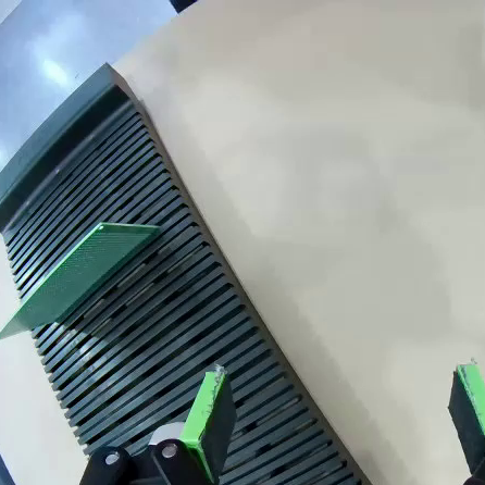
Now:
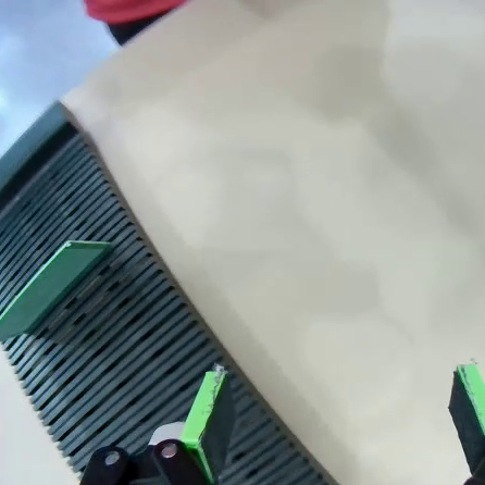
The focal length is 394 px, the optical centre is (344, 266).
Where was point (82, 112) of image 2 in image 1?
[135, 78]
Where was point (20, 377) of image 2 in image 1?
[48, 370]
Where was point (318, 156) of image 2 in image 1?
[411, 139]
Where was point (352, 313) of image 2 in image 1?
[443, 329]
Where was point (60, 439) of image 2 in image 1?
[88, 443]
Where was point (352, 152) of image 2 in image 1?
[451, 138]
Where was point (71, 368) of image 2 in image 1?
[105, 366]
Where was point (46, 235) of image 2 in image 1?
[86, 213]
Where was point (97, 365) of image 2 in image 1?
[136, 366]
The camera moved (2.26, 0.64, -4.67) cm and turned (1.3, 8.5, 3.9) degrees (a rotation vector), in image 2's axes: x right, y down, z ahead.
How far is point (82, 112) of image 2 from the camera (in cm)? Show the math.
Match in image 1: (135, 78)
Lens distortion: too large to triangulate
Estimated depth ≈ 30.5 cm
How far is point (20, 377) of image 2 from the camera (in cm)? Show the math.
Match in image 1: (48, 370)
Lens distortion: too large to triangulate
Estimated depth ≈ 24.5 cm
